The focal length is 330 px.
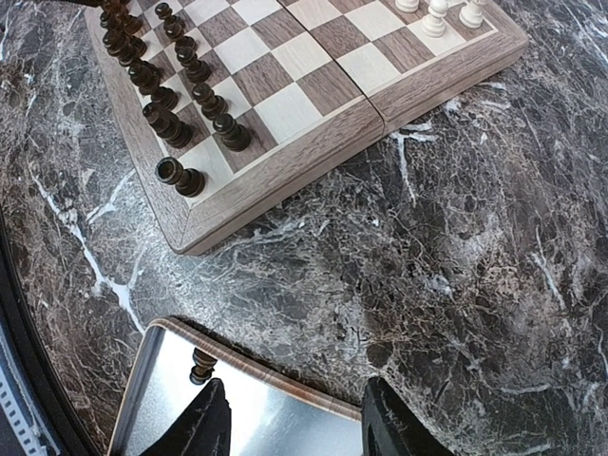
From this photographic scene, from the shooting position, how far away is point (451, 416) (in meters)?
0.17

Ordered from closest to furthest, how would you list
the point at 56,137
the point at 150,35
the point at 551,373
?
the point at 551,373 → the point at 150,35 → the point at 56,137

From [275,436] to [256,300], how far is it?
0.09m

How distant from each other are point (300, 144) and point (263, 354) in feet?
0.41

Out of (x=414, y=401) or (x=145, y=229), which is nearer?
(x=414, y=401)

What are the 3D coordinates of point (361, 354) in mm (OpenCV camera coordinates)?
(40, 75, 182)

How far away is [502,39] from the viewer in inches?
6.63

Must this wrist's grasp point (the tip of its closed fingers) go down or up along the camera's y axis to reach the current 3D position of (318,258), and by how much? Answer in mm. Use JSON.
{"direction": "up", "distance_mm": 34}

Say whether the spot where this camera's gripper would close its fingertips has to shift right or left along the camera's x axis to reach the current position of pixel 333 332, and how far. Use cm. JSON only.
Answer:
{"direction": "right", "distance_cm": 2.3}

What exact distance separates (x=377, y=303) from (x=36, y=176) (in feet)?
1.03

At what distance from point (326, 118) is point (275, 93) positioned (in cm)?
3.5

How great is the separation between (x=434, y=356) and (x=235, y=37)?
0.24m

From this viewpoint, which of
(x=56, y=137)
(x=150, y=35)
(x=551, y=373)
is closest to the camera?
(x=551, y=373)

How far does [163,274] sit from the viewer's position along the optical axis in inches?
8.11

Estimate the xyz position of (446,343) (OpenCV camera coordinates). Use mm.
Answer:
(92, 69, 175)

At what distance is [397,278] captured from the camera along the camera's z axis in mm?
185

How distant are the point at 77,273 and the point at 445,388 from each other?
0.28 m

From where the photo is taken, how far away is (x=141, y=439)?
0.629ft

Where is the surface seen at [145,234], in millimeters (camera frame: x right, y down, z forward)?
(-104, 4, 212)

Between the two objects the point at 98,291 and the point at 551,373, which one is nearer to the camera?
the point at 551,373

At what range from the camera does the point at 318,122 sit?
177 millimetres

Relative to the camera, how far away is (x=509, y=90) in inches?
7.40

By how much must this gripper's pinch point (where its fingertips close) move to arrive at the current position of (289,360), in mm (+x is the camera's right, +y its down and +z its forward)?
(-4, 28, 94)

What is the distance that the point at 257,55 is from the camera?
0.621 feet

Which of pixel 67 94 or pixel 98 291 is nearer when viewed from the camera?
pixel 98 291

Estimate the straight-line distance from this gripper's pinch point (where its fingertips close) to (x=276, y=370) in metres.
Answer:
0.10

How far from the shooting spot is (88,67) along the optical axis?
0.25 m
